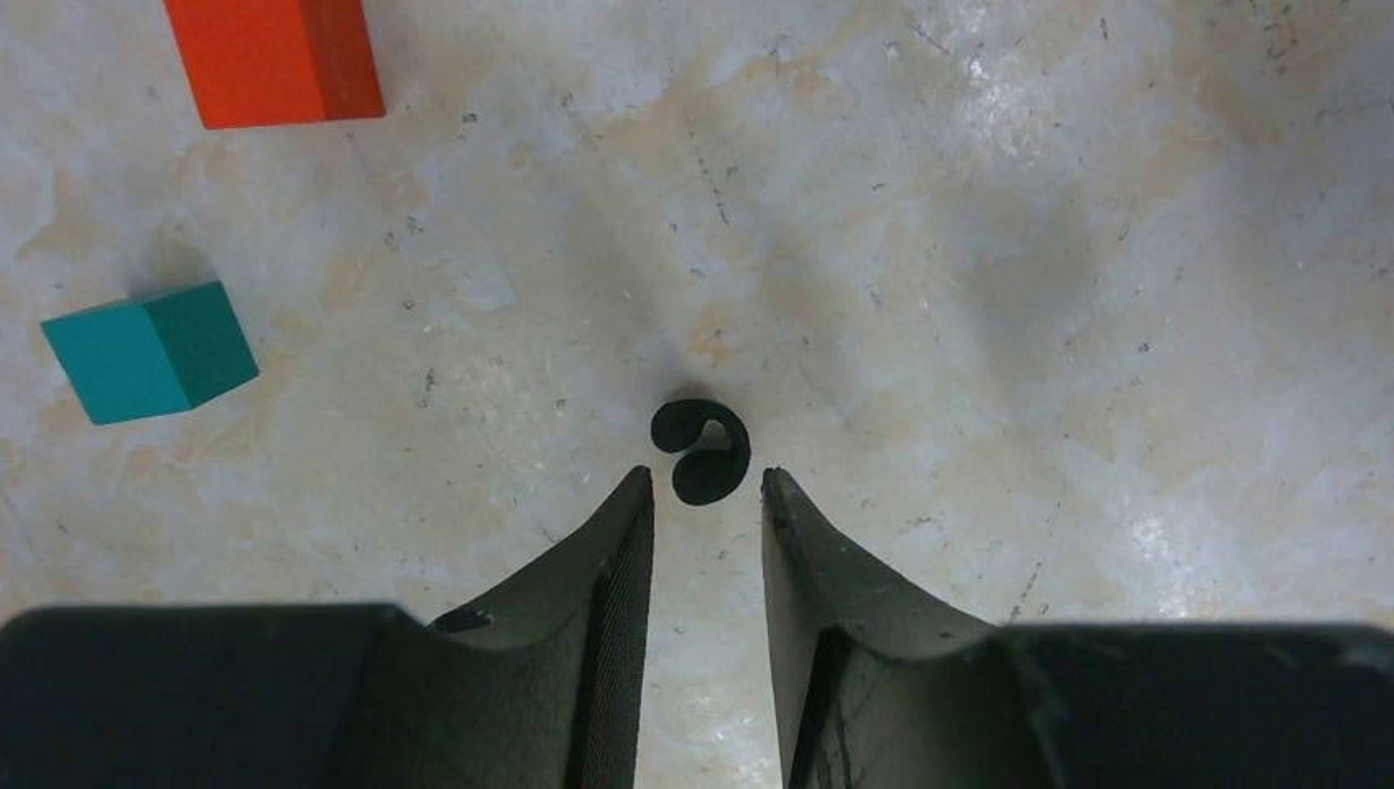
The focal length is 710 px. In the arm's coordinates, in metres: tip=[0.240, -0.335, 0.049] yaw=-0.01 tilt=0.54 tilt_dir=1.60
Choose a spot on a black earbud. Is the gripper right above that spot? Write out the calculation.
Black earbud: pixel (709, 472)
Going straight down, the gripper lands at: (711, 431)
Error right in the picture ≈ 0.000 m
Error up in the picture ≈ -0.009 m
Picture right, in the arm's axes = (cos(yaw), sin(yaw)) = (cos(-0.01), sin(-0.01)) = (1.000, -0.010)
Picture up, in the arm's axes = (-sin(yaw), cos(yaw)) = (0.010, 1.000)
Move = error right × picture right + error up × picture up = 0.000 × (1.000, -0.010) + (-0.009) × (0.010, 1.000) = (0.000, -0.009) m
New position = tip + move = (0.240, -0.335) + (0.000, -0.009) = (0.240, -0.344) m
Length of the move = √(0.000² + (-0.009)²) = 0.009 m
Lined up (within 0.02 m)? 0.009 < 0.02, so yes
